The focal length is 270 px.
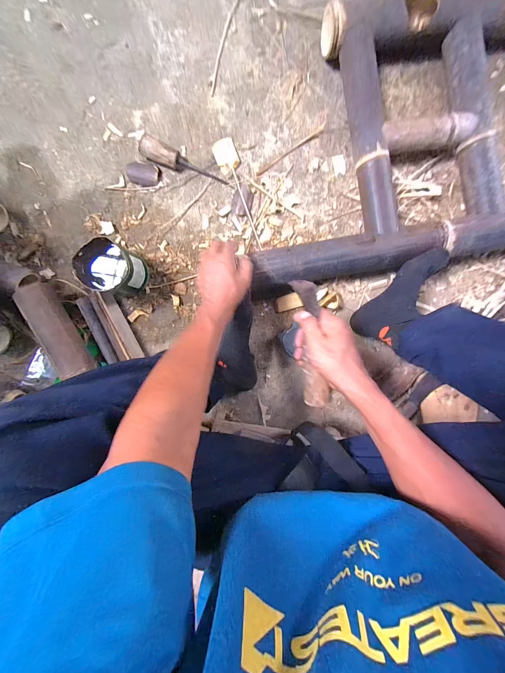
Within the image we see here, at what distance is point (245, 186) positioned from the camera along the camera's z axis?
61.4 cm

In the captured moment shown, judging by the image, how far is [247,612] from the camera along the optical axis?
0.168 metres

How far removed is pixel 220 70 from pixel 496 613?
89.6 centimetres

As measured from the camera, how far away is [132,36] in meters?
0.590

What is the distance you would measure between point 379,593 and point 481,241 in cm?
66.2

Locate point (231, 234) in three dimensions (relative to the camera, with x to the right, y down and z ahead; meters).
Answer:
(-0.048, -0.235, 0.621)

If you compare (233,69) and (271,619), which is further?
(233,69)

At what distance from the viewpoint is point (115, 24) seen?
1.928ft

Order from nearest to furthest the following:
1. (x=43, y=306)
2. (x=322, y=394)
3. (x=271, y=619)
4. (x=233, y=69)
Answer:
1. (x=271, y=619)
2. (x=322, y=394)
3. (x=43, y=306)
4. (x=233, y=69)

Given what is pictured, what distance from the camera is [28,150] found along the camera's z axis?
599mm

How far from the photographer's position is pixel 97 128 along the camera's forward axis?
59.9cm

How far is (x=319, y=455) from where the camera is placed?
39.3 centimetres

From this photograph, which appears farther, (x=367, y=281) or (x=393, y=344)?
(x=367, y=281)

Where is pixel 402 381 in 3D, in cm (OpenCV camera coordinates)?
(33.3, 10.0, 60.0)

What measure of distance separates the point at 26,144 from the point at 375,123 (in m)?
0.747

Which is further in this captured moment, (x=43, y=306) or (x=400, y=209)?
(x=400, y=209)

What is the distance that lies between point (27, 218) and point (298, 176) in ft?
2.033

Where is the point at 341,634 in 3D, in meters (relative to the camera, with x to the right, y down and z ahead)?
(0.053, 0.179, 0.163)

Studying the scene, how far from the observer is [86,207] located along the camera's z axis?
60.6 cm

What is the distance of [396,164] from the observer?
2.045 feet

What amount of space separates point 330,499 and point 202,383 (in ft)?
0.629

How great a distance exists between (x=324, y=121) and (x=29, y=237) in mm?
715

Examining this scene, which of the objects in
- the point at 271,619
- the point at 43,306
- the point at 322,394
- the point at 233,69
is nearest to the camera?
the point at 271,619
